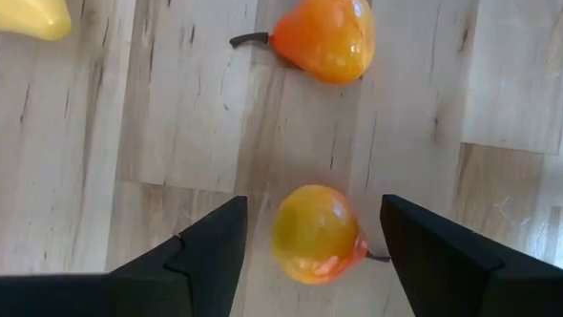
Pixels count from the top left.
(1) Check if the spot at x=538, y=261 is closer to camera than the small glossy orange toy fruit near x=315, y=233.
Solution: Yes.
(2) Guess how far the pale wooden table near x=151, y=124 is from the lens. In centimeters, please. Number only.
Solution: 11.5
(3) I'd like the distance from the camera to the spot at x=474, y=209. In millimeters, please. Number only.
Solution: 125
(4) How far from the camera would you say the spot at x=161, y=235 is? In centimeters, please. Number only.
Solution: 11.8
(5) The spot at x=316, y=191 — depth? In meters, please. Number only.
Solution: 0.106
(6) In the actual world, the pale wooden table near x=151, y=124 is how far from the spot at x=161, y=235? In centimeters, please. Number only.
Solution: 4.2
